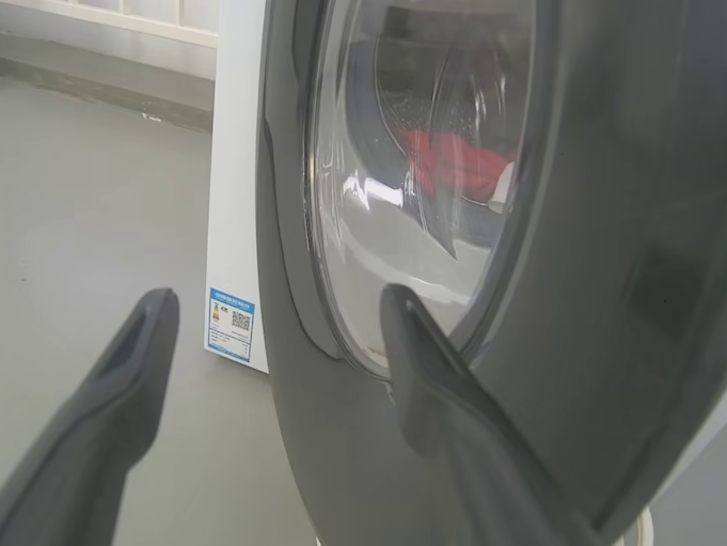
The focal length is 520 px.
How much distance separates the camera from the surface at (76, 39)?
That's 55.6 in.
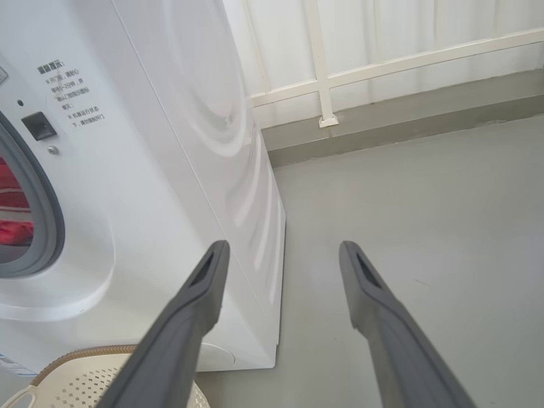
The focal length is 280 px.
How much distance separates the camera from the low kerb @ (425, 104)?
That's 40.8 in.
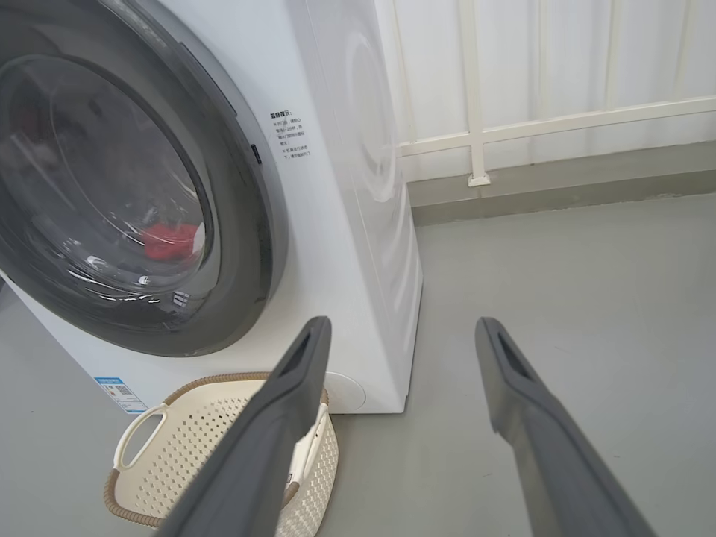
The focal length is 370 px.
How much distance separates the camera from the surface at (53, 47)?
That's 14.7 in.
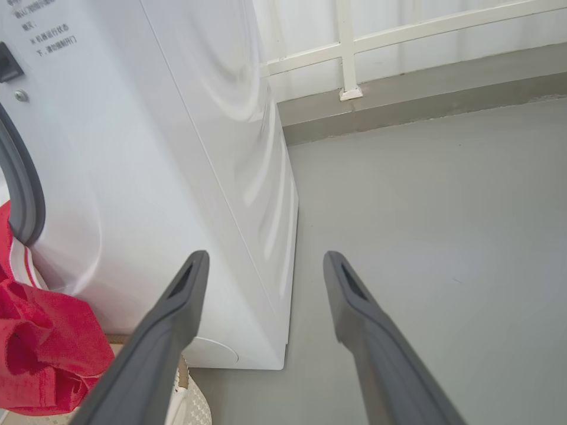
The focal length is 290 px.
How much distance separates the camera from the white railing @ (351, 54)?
That's 38.2 in.
